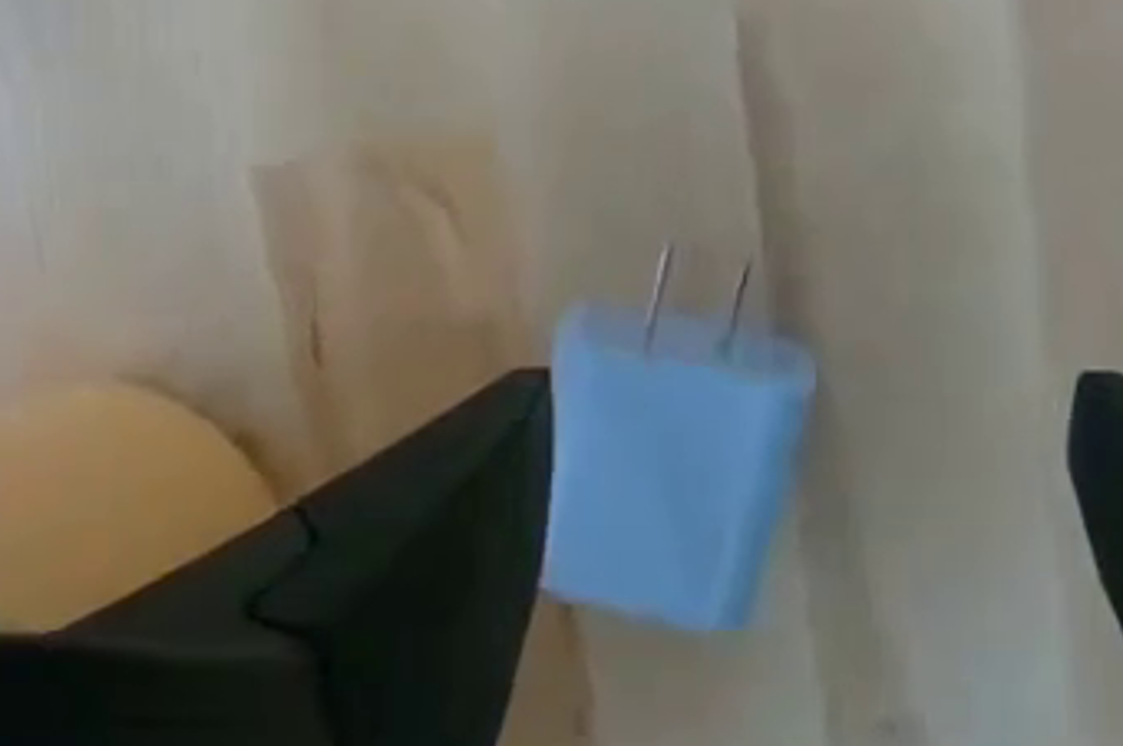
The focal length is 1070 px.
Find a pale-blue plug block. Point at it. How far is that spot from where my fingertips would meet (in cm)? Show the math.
Where the fingertips would meet: pixel (818, 418), depth ≈ 11.0 cm
Pale-blue plug block: pixel (682, 467), depth ≈ 16.9 cm
Ahead = object depth - fingertip depth = 16.9 - 11.0 = 5.9 cm
Right of the fingertips ≈ -1.6 cm
Down from the fingertips ≈ 1.8 cm
Total distance = √(ahead² + right² + down²) = √(5.9² + (-1.6)² + 1.8²) = 6.4 cm
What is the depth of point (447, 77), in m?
0.181
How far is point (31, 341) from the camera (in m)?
0.193
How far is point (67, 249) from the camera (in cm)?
18.9
